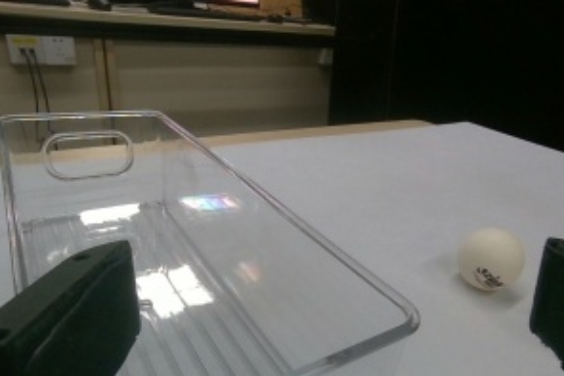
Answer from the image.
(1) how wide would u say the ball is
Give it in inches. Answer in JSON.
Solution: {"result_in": 1.5}
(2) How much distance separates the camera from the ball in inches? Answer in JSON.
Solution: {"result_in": 9.7}
